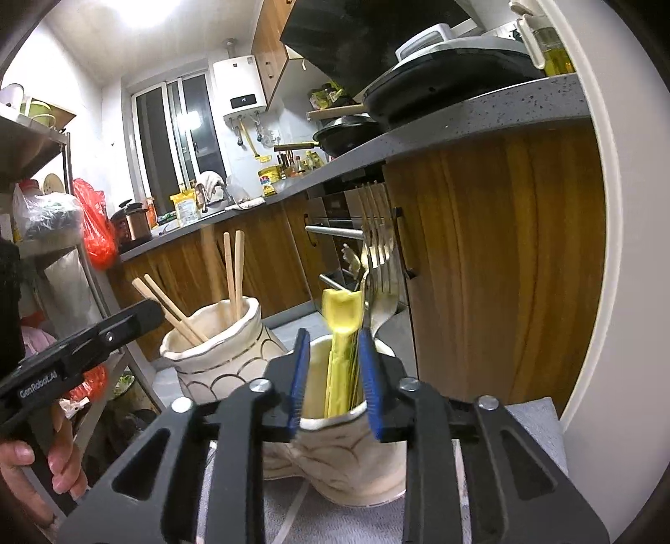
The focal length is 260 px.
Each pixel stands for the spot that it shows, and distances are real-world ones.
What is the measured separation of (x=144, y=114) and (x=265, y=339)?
8.116 feet

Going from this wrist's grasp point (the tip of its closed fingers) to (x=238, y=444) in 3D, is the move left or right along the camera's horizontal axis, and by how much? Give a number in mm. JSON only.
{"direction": "left", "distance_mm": 26}

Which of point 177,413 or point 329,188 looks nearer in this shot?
point 177,413

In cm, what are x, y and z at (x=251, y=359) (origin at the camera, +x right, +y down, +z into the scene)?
(-5.1, 5.4, 15.0)

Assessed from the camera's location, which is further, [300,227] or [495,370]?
[300,227]

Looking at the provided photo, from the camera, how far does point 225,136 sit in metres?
1.694

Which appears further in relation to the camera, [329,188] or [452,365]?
[329,188]

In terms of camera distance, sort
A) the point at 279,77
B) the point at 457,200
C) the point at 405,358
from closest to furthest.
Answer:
the point at 457,200
the point at 405,358
the point at 279,77

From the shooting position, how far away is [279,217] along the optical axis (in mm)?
1459

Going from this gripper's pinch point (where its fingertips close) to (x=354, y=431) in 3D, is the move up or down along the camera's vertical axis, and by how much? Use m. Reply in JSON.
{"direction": "down", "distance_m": 0.040}

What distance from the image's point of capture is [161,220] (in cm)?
166.2

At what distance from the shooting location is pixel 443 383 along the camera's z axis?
0.534 metres

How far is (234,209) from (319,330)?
0.832m

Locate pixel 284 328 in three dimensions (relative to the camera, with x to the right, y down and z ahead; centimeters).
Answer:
(-30.0, 33.6, 156.6)

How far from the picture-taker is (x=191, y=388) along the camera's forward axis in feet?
0.453

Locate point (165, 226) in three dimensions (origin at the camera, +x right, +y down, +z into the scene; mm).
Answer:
(-1251, -358, 1614)

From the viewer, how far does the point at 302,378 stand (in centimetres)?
8.9

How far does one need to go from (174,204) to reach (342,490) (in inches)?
79.75

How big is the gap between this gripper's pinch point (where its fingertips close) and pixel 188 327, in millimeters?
131

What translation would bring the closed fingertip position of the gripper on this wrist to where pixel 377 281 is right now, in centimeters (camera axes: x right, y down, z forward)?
(2.7, -3.2, 3.4)

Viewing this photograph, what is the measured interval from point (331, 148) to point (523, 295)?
3.278 feet

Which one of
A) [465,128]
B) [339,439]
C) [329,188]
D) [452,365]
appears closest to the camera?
[339,439]

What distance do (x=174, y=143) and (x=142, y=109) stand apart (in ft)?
1.734

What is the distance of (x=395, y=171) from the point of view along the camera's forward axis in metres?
0.449

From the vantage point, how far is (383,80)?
29.8 cm

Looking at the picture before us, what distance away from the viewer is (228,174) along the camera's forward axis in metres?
1.781

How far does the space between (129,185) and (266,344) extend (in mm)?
1970
